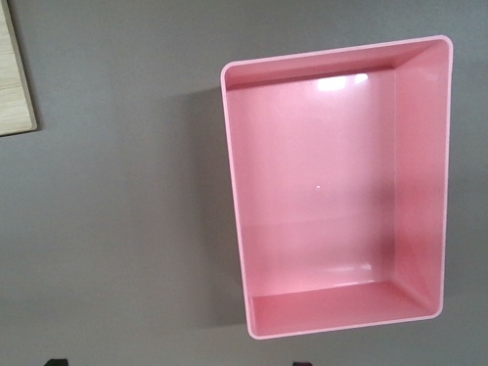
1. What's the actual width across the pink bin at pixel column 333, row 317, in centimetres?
25.8
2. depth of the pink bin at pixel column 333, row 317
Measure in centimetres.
49.2
